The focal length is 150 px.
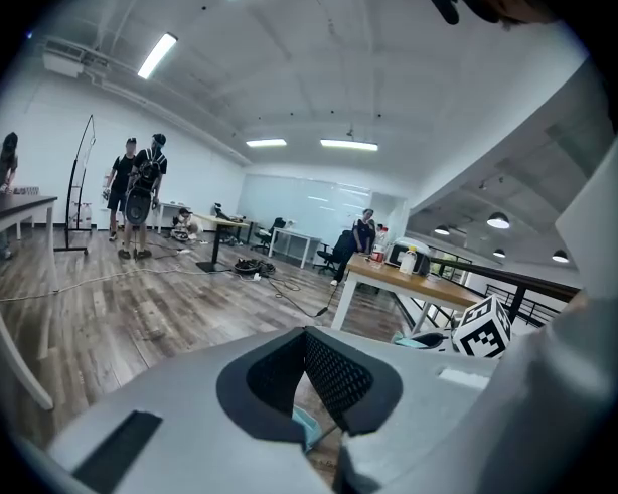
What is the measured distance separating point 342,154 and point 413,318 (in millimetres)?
4332

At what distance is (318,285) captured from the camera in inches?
101.93

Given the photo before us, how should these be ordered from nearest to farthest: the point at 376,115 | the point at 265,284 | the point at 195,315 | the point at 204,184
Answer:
the point at 195,315 < the point at 265,284 < the point at 376,115 < the point at 204,184

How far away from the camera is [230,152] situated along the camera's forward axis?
13.413ft

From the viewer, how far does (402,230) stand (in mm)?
3626

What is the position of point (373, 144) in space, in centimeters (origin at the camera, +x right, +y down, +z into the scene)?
(129.2, -204.0, 258.3)

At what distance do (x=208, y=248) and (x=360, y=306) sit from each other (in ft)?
10.39

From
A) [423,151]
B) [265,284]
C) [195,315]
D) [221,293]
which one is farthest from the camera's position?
[423,151]

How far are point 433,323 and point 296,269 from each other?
261.7 centimetres

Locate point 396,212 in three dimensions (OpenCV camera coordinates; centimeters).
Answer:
(236.3, -93.6, 379.3)

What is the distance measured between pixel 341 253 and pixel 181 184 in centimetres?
459.9

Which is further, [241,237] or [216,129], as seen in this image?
[241,237]

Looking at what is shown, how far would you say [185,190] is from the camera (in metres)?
3.38

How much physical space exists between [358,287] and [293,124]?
4.30 metres

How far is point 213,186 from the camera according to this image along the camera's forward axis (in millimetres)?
4174

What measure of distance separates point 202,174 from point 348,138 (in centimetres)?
423.1

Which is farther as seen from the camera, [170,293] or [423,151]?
[423,151]

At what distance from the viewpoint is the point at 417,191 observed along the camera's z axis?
333.5cm

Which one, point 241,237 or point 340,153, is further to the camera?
point 241,237

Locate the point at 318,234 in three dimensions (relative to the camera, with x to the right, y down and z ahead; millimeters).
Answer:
(268, -339, 4247)

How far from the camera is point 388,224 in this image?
12.701 ft

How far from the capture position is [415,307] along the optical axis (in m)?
2.24

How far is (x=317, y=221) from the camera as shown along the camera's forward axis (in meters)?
4.26
